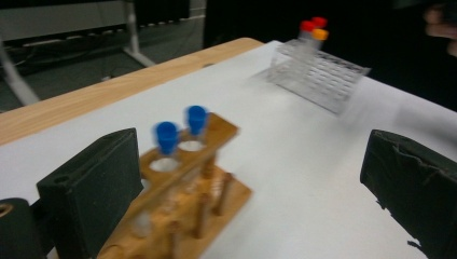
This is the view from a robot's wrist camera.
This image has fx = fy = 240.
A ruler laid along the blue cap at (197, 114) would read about 21 millimetres.
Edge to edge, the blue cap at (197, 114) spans 13 millimetres.
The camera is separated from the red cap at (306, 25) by 391 millimetres.
